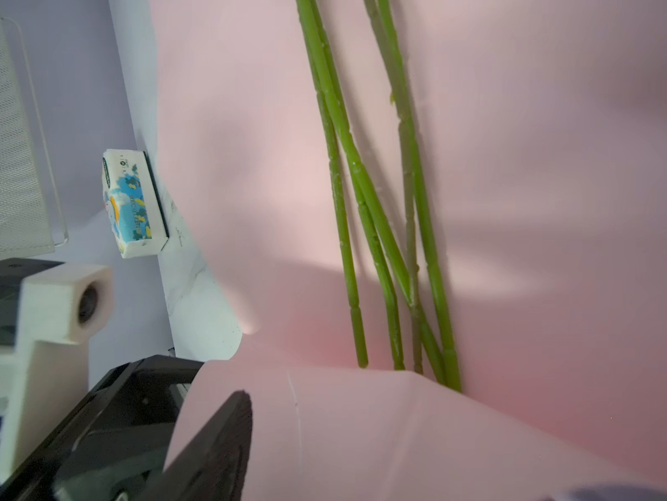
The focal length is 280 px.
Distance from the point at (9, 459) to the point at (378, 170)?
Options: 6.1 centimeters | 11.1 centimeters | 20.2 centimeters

20.2 centimeters

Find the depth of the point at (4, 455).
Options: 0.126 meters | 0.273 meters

0.126 meters

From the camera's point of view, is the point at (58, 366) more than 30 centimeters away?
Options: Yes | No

No

